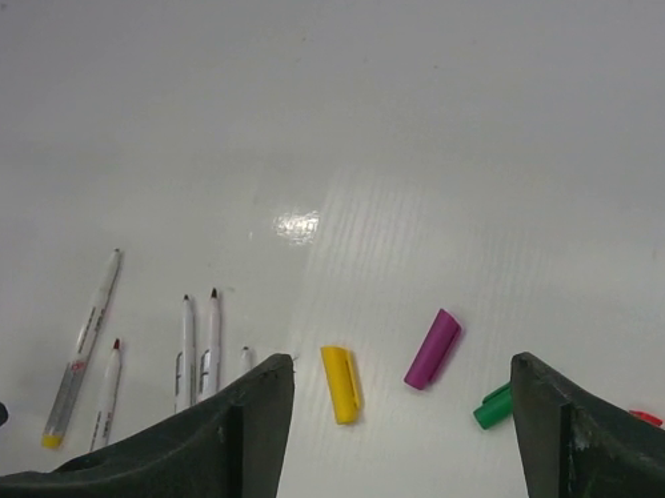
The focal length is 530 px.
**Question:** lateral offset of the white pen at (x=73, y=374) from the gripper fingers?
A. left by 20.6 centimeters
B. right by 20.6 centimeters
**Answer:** A

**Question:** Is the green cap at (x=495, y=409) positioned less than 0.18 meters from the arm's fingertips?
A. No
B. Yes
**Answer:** B

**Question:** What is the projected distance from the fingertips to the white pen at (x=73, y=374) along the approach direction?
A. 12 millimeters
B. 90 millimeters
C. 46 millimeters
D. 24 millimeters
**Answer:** B

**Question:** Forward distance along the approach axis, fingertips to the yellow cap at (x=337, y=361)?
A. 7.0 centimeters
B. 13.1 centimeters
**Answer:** A

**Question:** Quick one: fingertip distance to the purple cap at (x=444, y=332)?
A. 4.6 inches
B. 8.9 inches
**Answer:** A

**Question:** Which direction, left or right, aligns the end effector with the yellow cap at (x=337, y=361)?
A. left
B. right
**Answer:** A

